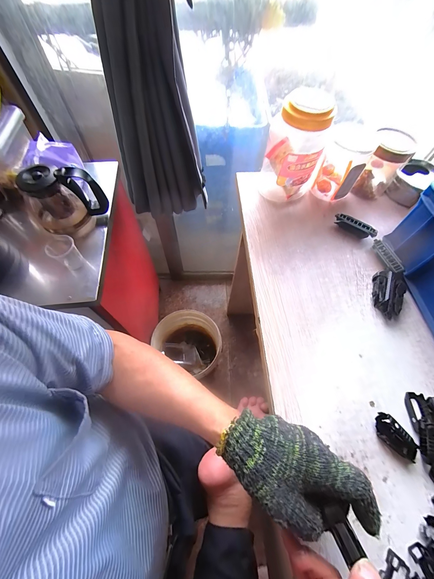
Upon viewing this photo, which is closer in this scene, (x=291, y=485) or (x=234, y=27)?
(x=291, y=485)

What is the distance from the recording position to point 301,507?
8.23 inches

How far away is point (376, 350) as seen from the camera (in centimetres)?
35.7

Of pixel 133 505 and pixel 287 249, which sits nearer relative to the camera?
pixel 133 505

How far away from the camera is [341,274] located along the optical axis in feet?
1.367

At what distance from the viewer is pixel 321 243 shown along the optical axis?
0.448 m

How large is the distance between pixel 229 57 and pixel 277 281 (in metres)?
0.642

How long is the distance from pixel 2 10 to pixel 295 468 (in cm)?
98.4

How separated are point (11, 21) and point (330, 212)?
832mm

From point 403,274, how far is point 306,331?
0.680 feet

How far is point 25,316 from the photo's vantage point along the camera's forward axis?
239 millimetres

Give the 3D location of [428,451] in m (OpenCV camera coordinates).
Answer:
(0.260, 0.199, 0.285)

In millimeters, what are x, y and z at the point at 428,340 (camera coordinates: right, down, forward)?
(332, 81, 364)

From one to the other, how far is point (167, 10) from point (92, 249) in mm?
402

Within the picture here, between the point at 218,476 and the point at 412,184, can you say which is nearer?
the point at 218,476

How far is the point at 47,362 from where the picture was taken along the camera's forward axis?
0.239 metres

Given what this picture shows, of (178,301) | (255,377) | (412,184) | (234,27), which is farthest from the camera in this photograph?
(178,301)

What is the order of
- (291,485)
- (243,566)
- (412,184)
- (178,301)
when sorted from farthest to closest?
(178,301) > (412,184) > (243,566) > (291,485)

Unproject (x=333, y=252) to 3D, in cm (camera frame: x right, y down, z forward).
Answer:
(22.1, -6.9, 43.8)

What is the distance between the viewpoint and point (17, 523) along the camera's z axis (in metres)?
0.165

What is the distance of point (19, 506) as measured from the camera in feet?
0.555

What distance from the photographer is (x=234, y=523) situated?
15.37 inches

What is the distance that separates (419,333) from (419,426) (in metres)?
0.142
